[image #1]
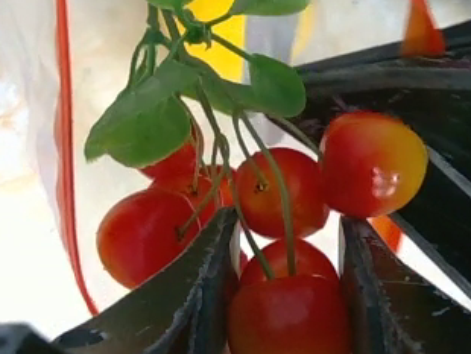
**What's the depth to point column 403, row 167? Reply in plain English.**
The depth is 0.120 metres.

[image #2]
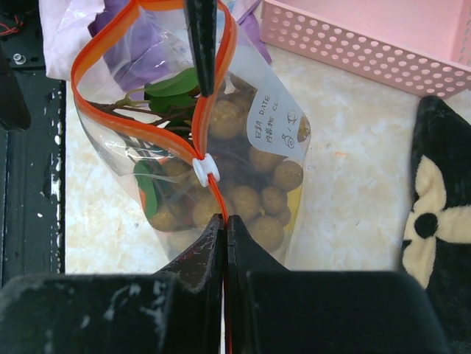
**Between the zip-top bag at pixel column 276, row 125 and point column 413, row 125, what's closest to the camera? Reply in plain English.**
The zip-top bag at pixel column 276, row 125 sits closer.

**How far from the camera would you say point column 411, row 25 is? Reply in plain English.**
It's roughly 0.415 metres from the lens.

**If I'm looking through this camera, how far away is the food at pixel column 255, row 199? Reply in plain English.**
Approximately 0.197 metres.

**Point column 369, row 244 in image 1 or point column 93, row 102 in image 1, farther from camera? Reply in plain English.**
Point column 93, row 102 in image 1 is more distant.

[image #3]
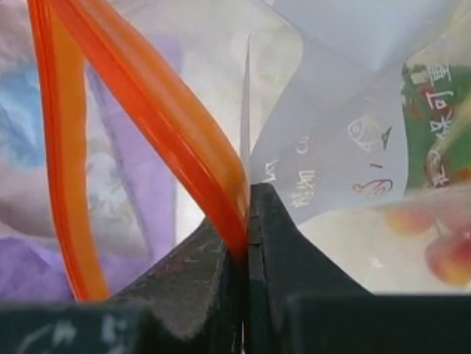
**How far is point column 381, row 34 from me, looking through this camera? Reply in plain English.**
Somewhere near 0.290 metres.

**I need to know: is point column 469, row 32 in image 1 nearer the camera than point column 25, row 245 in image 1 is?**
yes

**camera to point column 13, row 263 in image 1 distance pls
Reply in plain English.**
Its depth is about 0.327 metres.

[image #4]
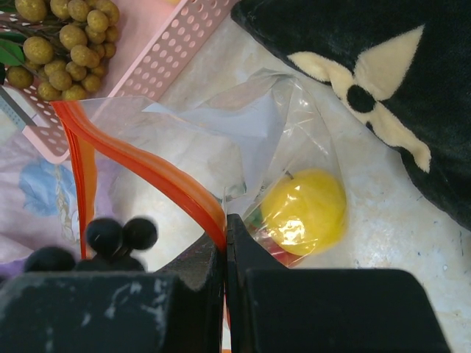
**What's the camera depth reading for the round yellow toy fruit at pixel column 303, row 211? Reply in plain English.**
Approximately 0.256 metres.

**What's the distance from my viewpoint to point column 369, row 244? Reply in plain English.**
Close to 0.299 metres.

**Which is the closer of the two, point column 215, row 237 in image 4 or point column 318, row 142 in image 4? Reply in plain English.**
Point column 215, row 237 in image 4 sits closer.

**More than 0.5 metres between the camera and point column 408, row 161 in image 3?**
no

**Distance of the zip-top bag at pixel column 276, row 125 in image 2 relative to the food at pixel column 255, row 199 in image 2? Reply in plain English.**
Close to 0.055 metres.

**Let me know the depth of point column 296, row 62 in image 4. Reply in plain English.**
About 0.288 metres.

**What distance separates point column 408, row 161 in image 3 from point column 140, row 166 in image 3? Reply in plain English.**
Close to 0.203 metres.

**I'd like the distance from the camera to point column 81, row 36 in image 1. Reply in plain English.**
It's about 0.315 metres away.

